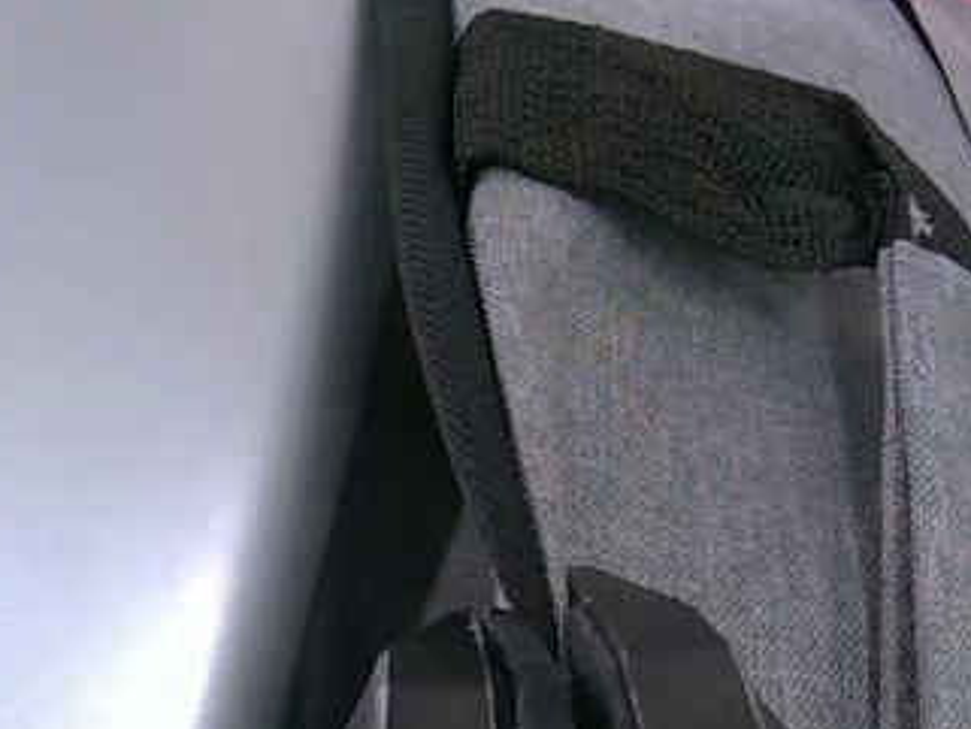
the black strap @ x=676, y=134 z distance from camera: 129mm
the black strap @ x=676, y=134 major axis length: 50mm
